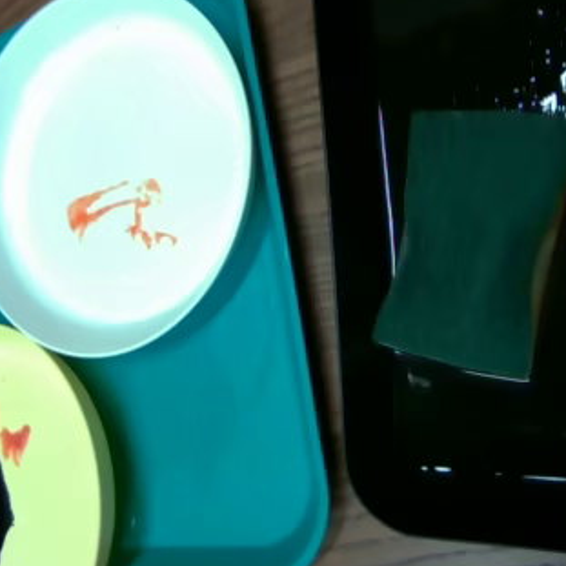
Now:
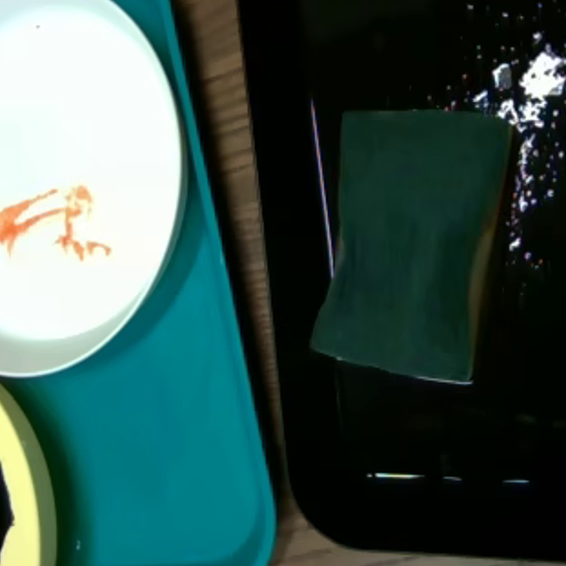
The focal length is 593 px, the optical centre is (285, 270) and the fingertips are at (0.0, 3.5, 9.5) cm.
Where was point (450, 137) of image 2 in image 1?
[516, 139]
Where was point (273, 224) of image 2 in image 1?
[340, 218]
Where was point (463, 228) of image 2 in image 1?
[526, 228]
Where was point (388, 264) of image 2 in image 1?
[452, 260]
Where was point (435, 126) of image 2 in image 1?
[502, 127]
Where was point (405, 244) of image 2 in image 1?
[469, 241]
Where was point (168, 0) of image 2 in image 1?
[243, 2]
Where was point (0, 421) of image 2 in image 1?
[66, 399]
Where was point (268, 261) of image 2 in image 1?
[334, 254]
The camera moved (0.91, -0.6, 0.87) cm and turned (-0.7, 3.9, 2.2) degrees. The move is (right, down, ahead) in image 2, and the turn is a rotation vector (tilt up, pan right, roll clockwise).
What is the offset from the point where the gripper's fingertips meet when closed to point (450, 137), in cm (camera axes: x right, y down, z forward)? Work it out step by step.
Same point in image 1: (516, 139)
Lens distortion: small, but the point shifts too little to triangulate reliably
Depth by eye ≈ 19.5 cm
Right of the camera = (x - centre x) * depth / focal length = (450 - 285) * 19.5 / 593 = 5.4 cm
Down from the camera = (y - centre y) * depth / focal length = (137 - 270) * 19.5 / 593 = -4.4 cm
Offset = (right, down, depth) - fingertips = (5.4, -4.4, 19.5) - (0.0, 3.5, 9.5) = (5.4, -7.9, 10.0) cm
Between the fingers? no
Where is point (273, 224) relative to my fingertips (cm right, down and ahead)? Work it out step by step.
Same point in image 1: (340, 218)
Lens distortion: small
Corrected for the turn = (340, 218) rotated by (0.7, -3.9, -2.2) degrees = (297, 210)
Parallax in x = 297 - 273 = 24 px
Pixels from centre = 297 - 285 = 12 px
Depth = (focal length * move right - pixels from centre * move ahead) / parallax = (593 * 0.91 - 12 * 0.87) / 24 = (539.63 - 10.44) / 24 = 529.19 / 24 = 22.0 cm
Right of the camera = (x - centre x) * depth / focal length = (273 - 285) * 22.0 / 593 = -0.4 cm
Down from the camera = (y - centre y) * depth / focal length = (224 - 270) * 22.0 / 593 = -1.7 cm
Offset = (right, down, depth) - fingertips = (-0.4, -1.7, 22.0) - (0.0, 3.5, 9.5) = (-0.4, -5.2, 12.5) cm
Between the fingers? no
